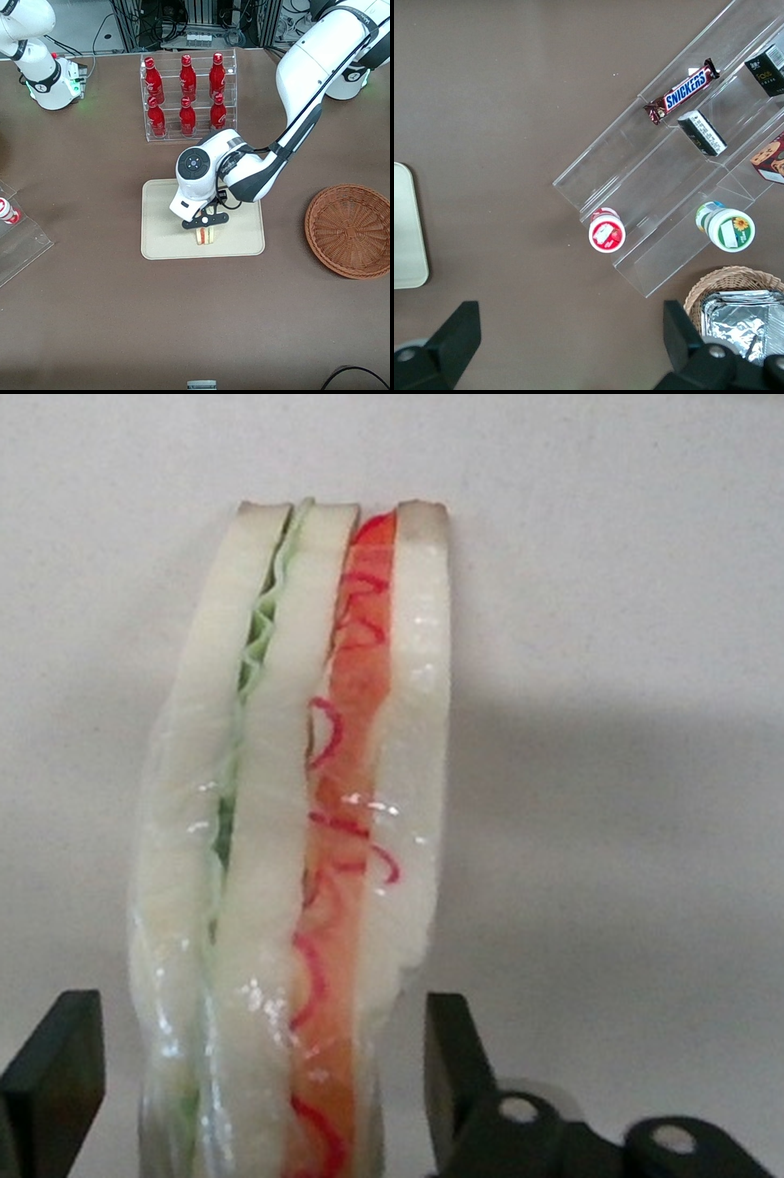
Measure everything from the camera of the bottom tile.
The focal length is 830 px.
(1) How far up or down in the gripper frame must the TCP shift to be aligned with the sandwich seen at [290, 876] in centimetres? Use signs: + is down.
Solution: -4.2
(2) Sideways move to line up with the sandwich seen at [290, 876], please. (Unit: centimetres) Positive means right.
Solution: 0.6
